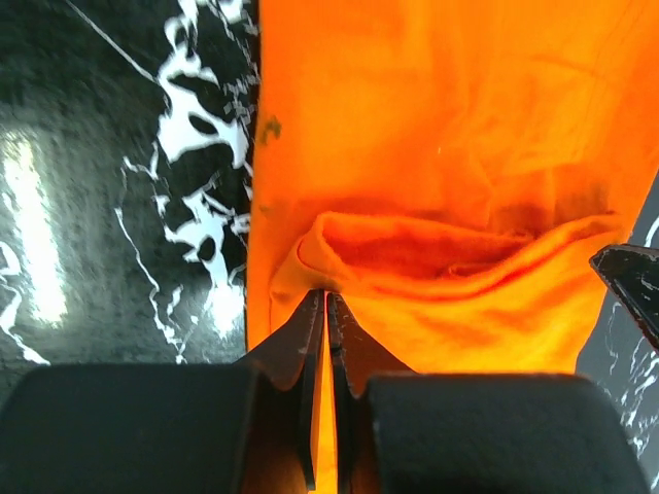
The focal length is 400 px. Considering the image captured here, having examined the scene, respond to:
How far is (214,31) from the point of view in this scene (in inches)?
4.62

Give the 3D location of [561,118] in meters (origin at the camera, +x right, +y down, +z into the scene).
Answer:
(0.095, -0.055, 0.164)

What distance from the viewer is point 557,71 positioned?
15.7 centimetres

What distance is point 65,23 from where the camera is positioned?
4.13 inches

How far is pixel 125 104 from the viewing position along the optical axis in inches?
4.60

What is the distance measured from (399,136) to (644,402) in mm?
347

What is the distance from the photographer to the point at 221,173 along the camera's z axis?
0.135 m

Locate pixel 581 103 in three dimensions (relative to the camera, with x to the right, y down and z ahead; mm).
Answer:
(105, -62, 167)

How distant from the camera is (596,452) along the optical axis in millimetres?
30

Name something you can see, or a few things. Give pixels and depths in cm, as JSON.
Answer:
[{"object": "orange cloth", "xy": [432, 247], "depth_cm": 16.3}]

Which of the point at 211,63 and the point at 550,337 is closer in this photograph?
the point at 211,63

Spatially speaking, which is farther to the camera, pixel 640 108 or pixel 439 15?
pixel 640 108

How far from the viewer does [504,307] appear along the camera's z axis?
187 millimetres

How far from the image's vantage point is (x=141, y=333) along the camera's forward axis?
0.148 meters

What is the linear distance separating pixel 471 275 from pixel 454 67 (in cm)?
8.3

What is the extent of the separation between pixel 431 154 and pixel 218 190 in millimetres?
78

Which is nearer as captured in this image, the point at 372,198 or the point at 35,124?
the point at 35,124

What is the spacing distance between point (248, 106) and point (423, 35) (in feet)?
0.202
